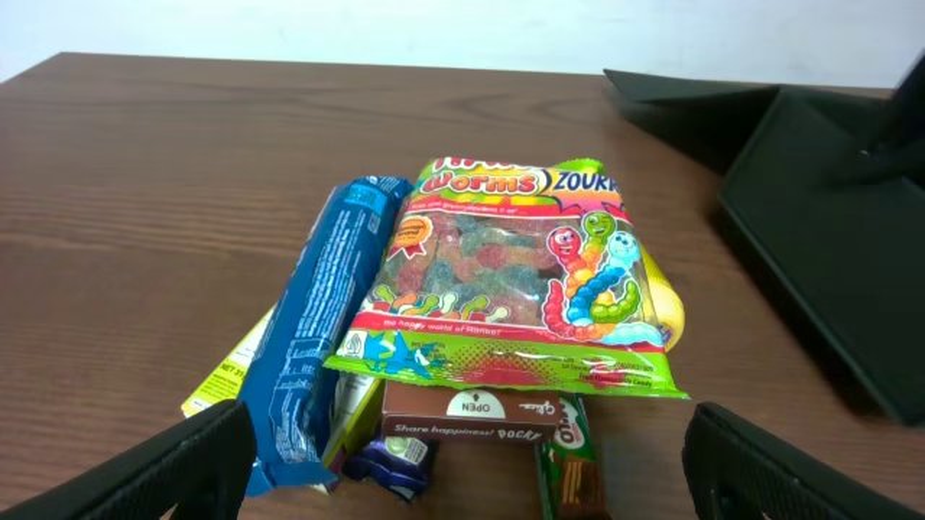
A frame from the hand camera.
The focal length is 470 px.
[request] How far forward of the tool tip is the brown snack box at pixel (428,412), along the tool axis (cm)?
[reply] 7.4 cm.
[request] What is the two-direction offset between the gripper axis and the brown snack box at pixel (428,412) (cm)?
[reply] Left by 1.5 cm, then down by 6.7 cm.
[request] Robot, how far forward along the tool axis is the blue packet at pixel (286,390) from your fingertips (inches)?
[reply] 2.8 in.
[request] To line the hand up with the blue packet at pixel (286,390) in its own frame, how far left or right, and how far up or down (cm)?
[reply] Left by 6.9 cm, then down by 5.3 cm.
